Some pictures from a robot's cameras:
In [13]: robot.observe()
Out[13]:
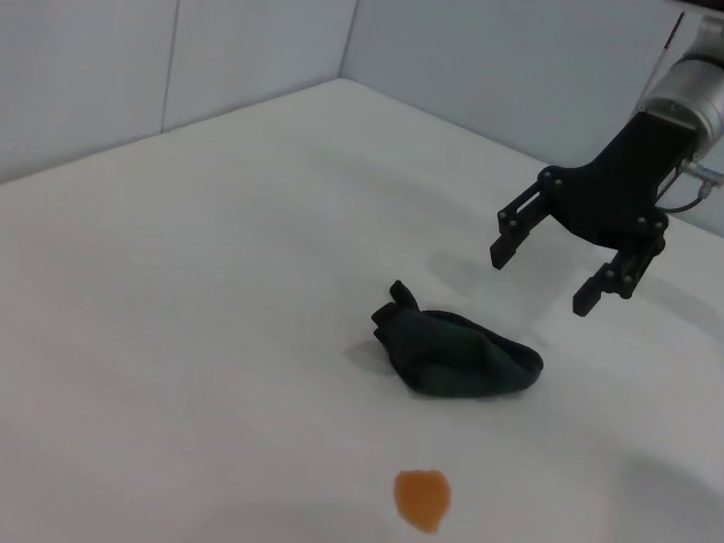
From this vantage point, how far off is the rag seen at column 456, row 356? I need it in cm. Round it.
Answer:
49cm
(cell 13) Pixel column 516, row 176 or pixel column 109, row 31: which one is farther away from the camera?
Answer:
pixel column 516, row 176
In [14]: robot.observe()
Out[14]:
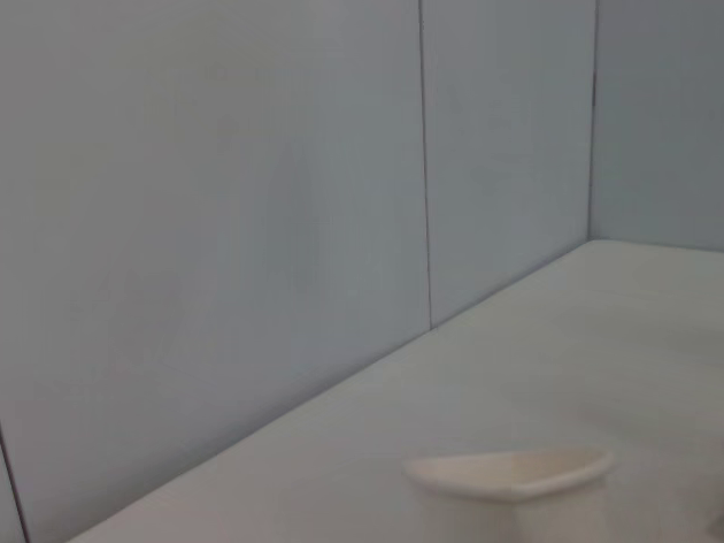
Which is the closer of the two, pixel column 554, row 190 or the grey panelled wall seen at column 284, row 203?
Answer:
the grey panelled wall seen at column 284, row 203
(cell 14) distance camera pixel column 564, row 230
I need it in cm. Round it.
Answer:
93cm
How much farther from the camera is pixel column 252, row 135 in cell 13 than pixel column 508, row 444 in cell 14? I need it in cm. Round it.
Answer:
27cm
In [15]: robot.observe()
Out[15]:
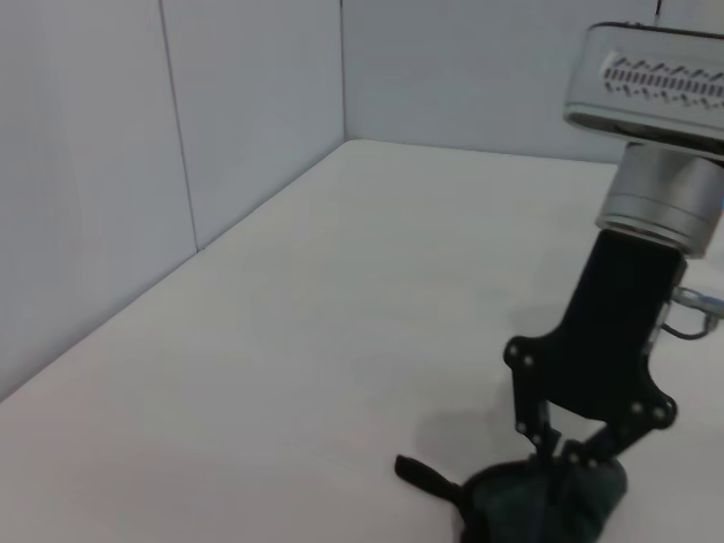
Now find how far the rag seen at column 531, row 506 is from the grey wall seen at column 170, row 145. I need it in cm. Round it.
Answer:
46cm
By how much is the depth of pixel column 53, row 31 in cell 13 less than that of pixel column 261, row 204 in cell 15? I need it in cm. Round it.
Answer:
29cm
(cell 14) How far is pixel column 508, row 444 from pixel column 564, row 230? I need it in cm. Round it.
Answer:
49cm
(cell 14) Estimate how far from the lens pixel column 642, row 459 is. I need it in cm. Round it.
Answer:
48cm
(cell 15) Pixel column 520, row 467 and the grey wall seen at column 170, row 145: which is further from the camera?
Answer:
the grey wall seen at column 170, row 145
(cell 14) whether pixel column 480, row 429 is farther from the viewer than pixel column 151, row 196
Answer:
yes
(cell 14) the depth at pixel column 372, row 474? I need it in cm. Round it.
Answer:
48cm
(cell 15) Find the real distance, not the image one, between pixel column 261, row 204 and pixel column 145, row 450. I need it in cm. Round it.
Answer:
42cm
